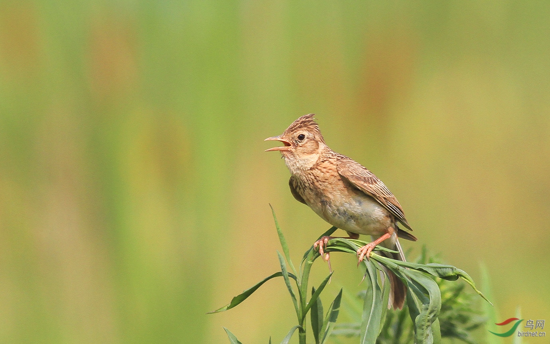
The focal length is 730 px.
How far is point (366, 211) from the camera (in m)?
0.807
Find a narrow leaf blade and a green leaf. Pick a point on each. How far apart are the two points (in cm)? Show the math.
Narrow leaf blade: at (249, 292), depth ≈ 56.5 cm
Green leaf: at (442, 273), depth ≈ 54.8 cm
Difference across the image ≈ 14.7 cm
Depth difference = 56.5 − 54.8 = 1.7 cm
Total distance = √(difference across the image² + depth difference²) = √(14.7² + 1.7²) = 14.8 cm
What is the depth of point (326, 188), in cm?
82.2
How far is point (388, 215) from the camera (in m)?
0.820
